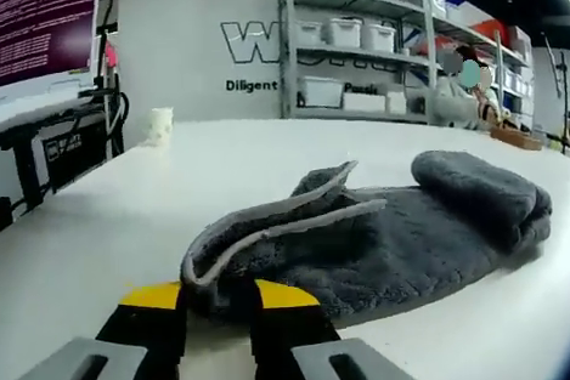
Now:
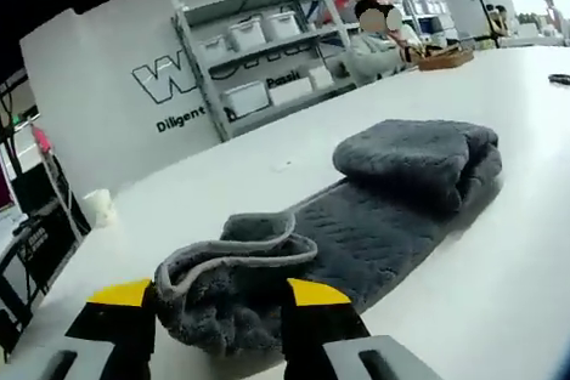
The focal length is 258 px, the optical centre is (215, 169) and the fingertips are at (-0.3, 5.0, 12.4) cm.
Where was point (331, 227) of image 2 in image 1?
[405, 218]
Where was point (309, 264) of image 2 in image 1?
[385, 239]
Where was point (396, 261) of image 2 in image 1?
[463, 267]
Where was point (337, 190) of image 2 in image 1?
[410, 191]
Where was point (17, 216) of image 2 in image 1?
[86, 84]
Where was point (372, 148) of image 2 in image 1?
[452, 167]
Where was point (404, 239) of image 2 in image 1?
[469, 252]
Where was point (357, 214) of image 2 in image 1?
[430, 217]
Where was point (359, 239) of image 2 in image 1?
[430, 237]
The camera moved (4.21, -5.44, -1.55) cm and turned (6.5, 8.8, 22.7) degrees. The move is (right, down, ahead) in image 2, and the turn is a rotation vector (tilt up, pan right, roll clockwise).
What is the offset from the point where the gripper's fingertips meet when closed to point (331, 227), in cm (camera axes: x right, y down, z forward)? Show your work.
Match in image 1: (405, 218)
Lens distortion: too large to triangulate
Depth by eye ≈ 22.5 cm
Right of the camera ≈ 11.1 cm
Down from the camera ≈ 5.6 cm
Offset = (right, down, depth) − fingertips = (11.1, 5.6, 22.5) − (-0.3, 5.0, 12.4) = (11.4, 0.6, 10.1) cm
Would the fingertips close on that exact spot? no
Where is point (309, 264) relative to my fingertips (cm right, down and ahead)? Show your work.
Match in image 1: (385, 239)
Lens distortion: too large to triangulate
Depth by eye ≈ 18.7 cm
Right of the camera ≈ 7.5 cm
Down from the camera ≈ 7.6 cm
Offset = (right, down, depth) − fingertips = (7.5, 7.6, 18.7) − (-0.3, 5.0, 12.4) = (7.8, 2.6, 6.3) cm
Would the fingertips close on that exact spot? no
